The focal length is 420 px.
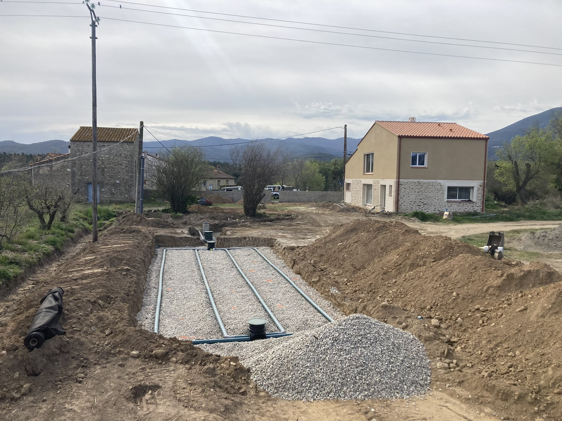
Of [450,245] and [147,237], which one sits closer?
[450,245]

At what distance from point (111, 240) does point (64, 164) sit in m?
22.4

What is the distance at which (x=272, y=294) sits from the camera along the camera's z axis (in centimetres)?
1037

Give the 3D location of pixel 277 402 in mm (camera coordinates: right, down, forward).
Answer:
(-39, 2360, 5176)

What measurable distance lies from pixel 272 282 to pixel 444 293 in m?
4.62

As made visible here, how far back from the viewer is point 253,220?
23.9 m

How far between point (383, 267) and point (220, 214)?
16460mm

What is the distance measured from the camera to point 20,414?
4.45 metres

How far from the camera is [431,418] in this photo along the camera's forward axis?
16.3 feet

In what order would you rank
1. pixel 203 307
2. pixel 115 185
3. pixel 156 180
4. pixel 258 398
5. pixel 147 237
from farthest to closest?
pixel 115 185 > pixel 156 180 > pixel 147 237 > pixel 203 307 > pixel 258 398

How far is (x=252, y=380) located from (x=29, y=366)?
2.77m

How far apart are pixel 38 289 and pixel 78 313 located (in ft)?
8.08

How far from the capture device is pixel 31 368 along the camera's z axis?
17.1 feet

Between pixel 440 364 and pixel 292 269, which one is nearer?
pixel 440 364

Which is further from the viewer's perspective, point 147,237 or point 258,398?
point 147,237

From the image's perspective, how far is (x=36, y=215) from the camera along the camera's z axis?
1727 centimetres

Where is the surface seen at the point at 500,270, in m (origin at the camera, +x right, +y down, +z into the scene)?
(4.46, 1.22, 8.59)

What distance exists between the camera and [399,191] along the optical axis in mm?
27094

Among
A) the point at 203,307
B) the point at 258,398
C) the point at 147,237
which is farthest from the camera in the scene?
the point at 147,237

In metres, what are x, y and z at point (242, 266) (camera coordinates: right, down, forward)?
(-1.21, 1.75, 13.12)

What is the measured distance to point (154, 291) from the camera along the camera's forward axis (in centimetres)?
1052

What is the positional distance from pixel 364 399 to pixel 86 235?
55.8 feet

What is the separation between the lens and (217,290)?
10555mm
